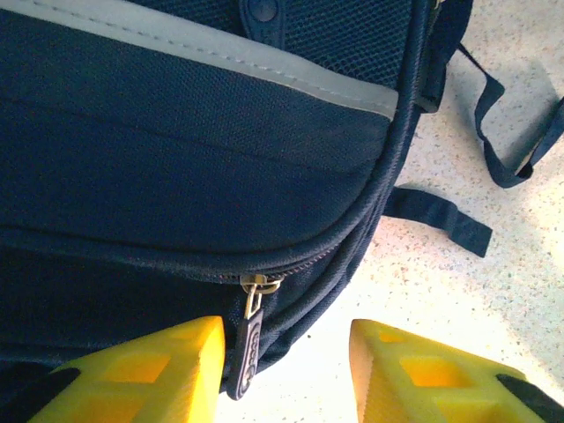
### Depth order question: does point 356,362 come after point 453,77 going away from the camera?
A) Yes B) No
B)

### Which is farther out, point 325,233 or point 549,25?
A) point 549,25 B) point 325,233
A)

### From the camera, how far is point 17,138?
A) 17.9 cm B) 8.7 cm C) 4.2 cm
B)

### What distance is point 231,119 from the camera at?
A) 9.5 cm B) 13.5 cm
A)

### Compute the depth of point 283,45 in camera coordinates.
A) 57.9 cm B) 9.6 cm C) 17.4 cm D) 31.8 cm
B)

